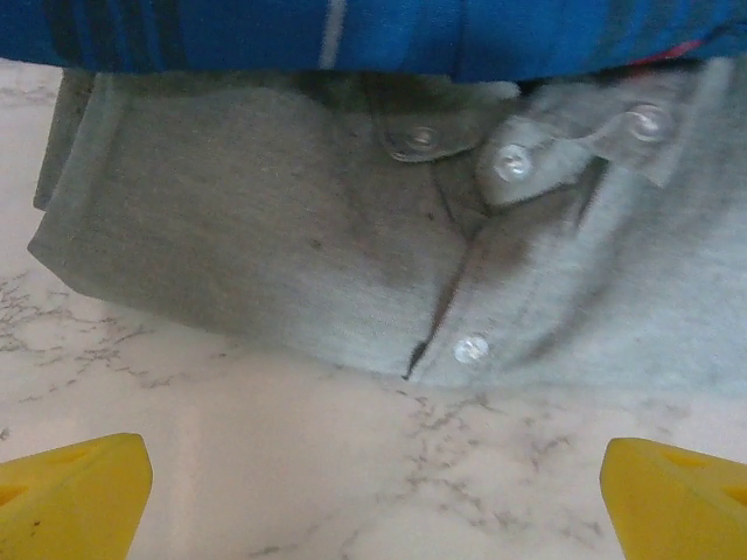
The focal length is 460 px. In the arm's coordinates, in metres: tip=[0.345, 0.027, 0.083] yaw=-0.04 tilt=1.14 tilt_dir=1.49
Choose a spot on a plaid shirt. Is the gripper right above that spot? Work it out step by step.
Plaid shirt: pixel (350, 29)
Where the gripper would land: (356, 536)
Gap right in the image ~ -0.011 m
Gap up in the image ~ 0.088 m
Image right, in the arm's axes = (cos(yaw), sin(yaw)) = (cos(-0.04), sin(-0.04)) = (0.999, -0.040)
Image up, in the arm's axes = (-sin(yaw), cos(yaw)) = (0.040, 0.999)
Move = gap right * image right + gap up * image up = -0.011 * (0.999, -0.040) + 0.088 * (0.040, 0.999) = (-0.007, 0.088) m
Goal = tip + move = (0.345, 0.027) + (-0.007, 0.088) = (0.338, 0.115) m
Distance to move = sqrt((-0.007)**2 + 0.088**2) = 0.088 m
Lined up (within 0.02 m)? 0.088 >= 0.02, so no
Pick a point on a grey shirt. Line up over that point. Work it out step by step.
Grey shirt: pixel (292, 233)
Where the gripper would land: (356, 536)
Gap right in the image ~ -0.026 m
Gap up in the image ~ 0.074 m
Image right, in the arm's axes = (cos(yaw), sin(yaw)) = (cos(-0.04), sin(-0.04)) = (0.999, -0.040)
Image up, in the arm's axes = (-sin(yaw), cos(yaw)) = (0.040, 0.999)
Move = gap right * image right + gap up * image up = -0.026 * (0.999, -0.040) + 0.074 * (0.040, 0.999) = (-0.023, 0.075) m
Goal = tip + move = (0.345, 0.027) + (-0.023, 0.075) = (0.322, 0.102) m
Distance to move = sqrt((-0.023)**2 + 0.075**2) = 0.078 m
Lined up already (within 0.02 m)? 0.078 >= 0.02, so no
